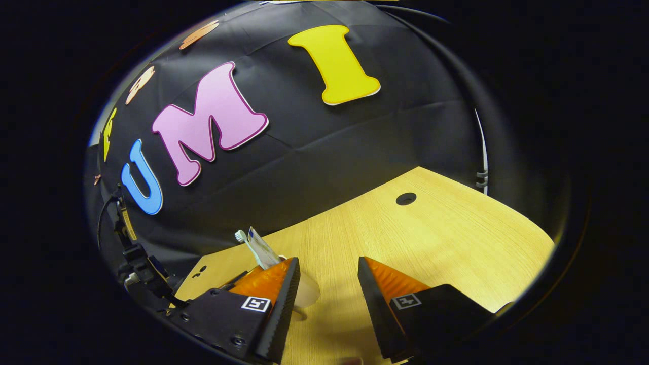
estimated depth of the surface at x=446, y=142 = 44.2 cm
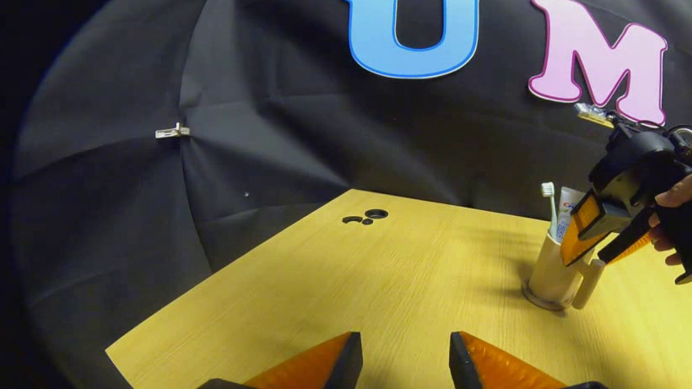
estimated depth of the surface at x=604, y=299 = 24.8 cm
